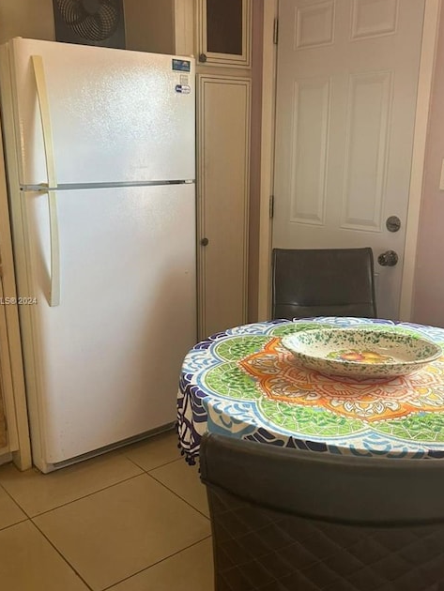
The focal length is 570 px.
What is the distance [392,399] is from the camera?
4.69 ft

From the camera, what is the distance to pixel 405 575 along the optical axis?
91cm

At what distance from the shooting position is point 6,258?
2.32 metres

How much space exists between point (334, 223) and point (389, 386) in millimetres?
1368

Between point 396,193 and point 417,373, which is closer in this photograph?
point 417,373

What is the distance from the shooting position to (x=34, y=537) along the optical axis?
2.10 meters

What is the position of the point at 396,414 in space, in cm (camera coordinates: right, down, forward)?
(41, 28, 135)

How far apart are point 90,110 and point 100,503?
5.14 feet

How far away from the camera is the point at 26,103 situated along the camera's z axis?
2083 mm

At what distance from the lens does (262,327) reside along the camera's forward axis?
1.98 meters

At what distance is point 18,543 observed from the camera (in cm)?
207

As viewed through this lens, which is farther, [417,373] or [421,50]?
[421,50]

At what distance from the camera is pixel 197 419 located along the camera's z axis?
4.71 feet

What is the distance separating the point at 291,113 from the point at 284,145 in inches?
6.1

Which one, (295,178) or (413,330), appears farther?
(295,178)

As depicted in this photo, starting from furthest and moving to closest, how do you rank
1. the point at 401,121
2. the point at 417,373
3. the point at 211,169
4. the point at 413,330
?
the point at 211,169, the point at 401,121, the point at 413,330, the point at 417,373

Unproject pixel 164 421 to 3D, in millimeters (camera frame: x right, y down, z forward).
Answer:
(-279, 615, 2781)

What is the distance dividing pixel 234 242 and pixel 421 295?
3.28 feet

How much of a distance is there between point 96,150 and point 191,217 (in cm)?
56

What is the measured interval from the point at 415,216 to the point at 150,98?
122 cm

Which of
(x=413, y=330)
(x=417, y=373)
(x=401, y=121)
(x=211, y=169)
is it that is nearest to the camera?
(x=417, y=373)

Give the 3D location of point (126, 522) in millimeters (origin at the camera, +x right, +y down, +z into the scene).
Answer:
(-369, 873, 2193)

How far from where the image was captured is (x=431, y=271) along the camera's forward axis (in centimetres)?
242
